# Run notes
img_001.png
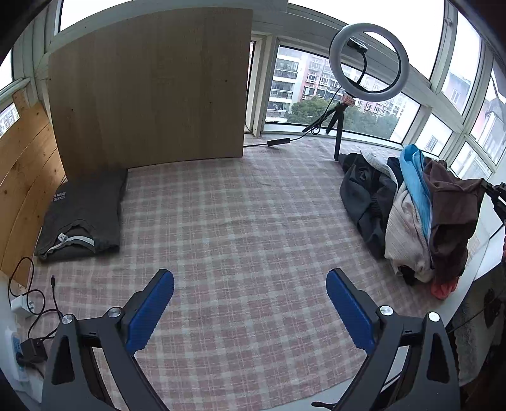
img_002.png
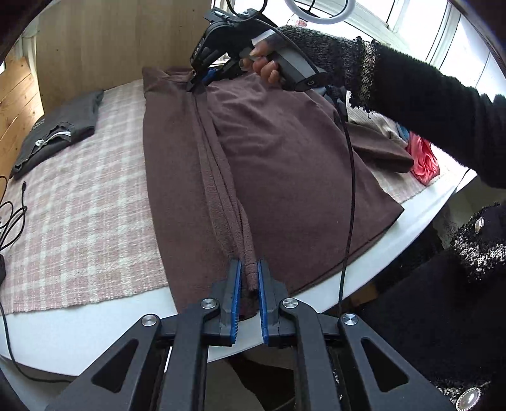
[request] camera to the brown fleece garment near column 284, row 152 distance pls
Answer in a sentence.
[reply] Seen from the camera, the brown fleece garment near column 284, row 152 lies at a depth of 0.270 meters.
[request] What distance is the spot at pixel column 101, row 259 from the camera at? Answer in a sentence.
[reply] The image puts the spot at pixel column 101, row 259 at a depth of 0.159 meters.
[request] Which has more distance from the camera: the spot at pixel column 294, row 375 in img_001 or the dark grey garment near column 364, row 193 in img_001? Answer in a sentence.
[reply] Given the dark grey garment near column 364, row 193 in img_001 and the spot at pixel column 294, row 375 in img_001, the farther one from the lens is the dark grey garment near column 364, row 193 in img_001.
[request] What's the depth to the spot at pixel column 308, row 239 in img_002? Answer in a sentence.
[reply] The camera is separated from the spot at pixel column 308, row 239 in img_002 by 0.213 meters.
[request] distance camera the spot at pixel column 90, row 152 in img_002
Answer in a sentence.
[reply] The depth at the spot at pixel column 90, row 152 in img_002 is 0.229 meters.
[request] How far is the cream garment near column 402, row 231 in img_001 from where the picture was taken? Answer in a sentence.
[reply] The depth of the cream garment near column 402, row 231 in img_001 is 0.315 meters.
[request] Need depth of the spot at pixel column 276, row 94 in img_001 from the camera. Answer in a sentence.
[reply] The depth at the spot at pixel column 276, row 94 in img_001 is 0.560 meters.
